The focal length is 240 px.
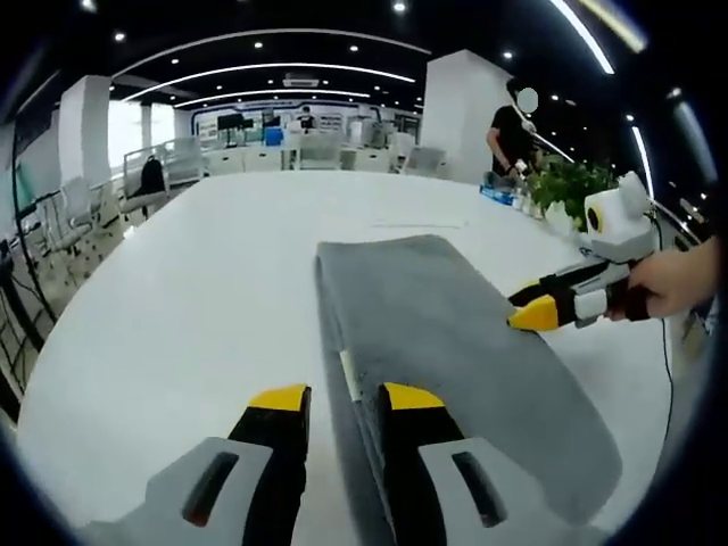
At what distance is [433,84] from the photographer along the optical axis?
9.184 feet

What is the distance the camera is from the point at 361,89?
4778mm

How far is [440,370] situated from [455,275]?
131 millimetres

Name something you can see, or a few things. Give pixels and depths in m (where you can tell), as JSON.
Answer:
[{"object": "grey towel", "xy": [455, 342], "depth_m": 0.162}, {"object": "white table", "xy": [195, 296], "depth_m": 0.201}, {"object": "potted plant", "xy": [569, 188]}]

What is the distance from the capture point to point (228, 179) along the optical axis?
27.58 inches

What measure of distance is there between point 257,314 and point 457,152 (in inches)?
126.02

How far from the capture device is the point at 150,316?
0.17 m

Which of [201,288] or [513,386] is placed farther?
[201,288]

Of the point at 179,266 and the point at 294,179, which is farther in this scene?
the point at 294,179

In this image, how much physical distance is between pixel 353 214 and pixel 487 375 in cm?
36.0

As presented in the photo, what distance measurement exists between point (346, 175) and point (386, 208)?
0.37 meters

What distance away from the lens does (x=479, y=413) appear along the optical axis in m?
0.11

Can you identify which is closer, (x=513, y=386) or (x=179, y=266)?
(x=513, y=386)

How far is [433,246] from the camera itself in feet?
0.97

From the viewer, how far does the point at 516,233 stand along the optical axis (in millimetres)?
484

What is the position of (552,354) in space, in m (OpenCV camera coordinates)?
(0.177, 0.069, 0.153)

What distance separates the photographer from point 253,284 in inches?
8.94

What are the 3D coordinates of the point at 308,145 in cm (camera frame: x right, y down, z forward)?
(-49.7, -142.8, 230.1)
